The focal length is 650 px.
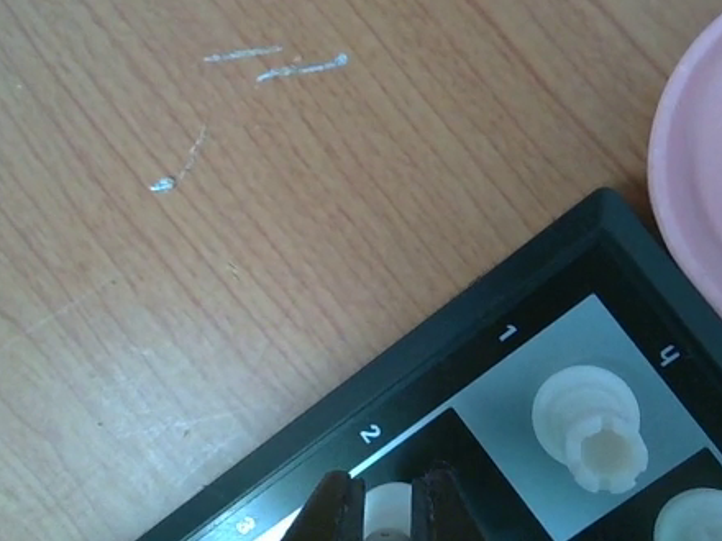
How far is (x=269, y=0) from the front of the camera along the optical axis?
14.2 cm

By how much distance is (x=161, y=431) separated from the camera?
5.80 inches

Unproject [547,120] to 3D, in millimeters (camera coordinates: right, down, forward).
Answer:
(38, -31, 130)

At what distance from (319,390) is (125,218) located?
0.195ft

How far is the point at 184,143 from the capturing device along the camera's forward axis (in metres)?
0.15

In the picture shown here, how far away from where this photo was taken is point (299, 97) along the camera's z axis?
141mm

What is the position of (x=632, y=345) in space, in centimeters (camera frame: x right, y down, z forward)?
(4.8, 1.3, 11.1)

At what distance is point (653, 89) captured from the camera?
0.13 m

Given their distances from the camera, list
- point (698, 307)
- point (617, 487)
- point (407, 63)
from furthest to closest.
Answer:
point (407, 63) > point (698, 307) > point (617, 487)

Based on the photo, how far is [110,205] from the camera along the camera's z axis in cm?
15.0

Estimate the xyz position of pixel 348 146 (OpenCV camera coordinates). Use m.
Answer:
(-0.003, -0.027, 0.139)

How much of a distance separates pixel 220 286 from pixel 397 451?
0.180 ft

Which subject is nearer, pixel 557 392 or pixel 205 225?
pixel 557 392

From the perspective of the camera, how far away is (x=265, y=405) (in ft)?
0.47

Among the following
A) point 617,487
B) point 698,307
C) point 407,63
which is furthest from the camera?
point 407,63

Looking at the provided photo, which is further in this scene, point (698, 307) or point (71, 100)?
point (71, 100)

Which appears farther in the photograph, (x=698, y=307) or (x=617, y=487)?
(x=698, y=307)

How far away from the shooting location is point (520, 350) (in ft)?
0.38

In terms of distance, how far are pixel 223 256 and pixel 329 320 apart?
0.03m

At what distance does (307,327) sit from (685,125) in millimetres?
85

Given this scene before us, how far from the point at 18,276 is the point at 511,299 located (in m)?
0.12

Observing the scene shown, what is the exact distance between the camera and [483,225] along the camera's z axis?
0.13 meters

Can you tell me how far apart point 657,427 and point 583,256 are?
33mm
